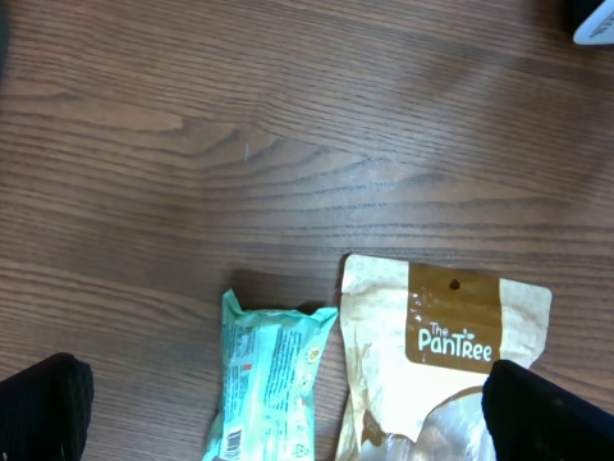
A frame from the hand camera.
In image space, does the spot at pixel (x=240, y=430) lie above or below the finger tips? Below
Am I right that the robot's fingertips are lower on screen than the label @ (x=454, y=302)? Yep
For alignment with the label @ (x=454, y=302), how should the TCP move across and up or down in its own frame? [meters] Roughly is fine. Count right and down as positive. +0.12, +0.09
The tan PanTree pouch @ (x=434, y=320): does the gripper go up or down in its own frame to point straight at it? down
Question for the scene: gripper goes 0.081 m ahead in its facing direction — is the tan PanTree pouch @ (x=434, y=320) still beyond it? Yep
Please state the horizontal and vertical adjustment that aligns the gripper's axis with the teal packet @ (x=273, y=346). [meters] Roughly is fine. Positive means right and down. -0.01, +0.11
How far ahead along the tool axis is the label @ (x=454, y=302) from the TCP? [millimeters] 160
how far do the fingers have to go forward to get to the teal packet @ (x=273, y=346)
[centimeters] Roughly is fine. 14
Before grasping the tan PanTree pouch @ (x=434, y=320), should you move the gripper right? Yep
